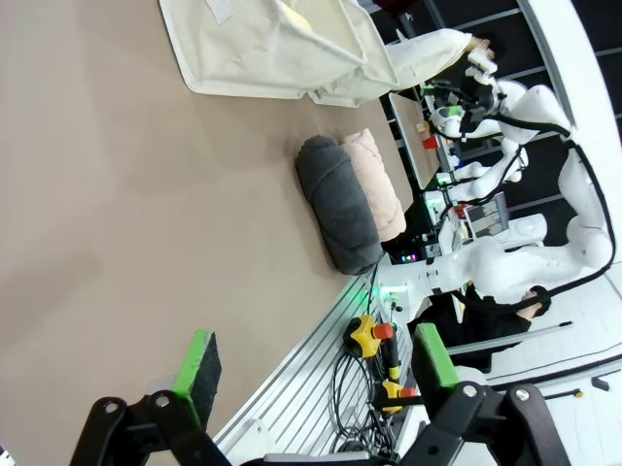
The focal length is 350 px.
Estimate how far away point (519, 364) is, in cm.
287.2
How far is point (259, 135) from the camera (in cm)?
44.6
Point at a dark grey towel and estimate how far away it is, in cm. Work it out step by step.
Location: (331, 188)
Edges: (315, 214), (363, 195)
Size in pixels = √((363 − 315)² + (214 − 195)²) = 52 px
Real size ≈ 7.5 cm
Distance from the camera = focal length × real size ÷ size in pixels = 350 × 7.5 ÷ 52 = 50.5 cm
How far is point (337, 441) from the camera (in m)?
0.671
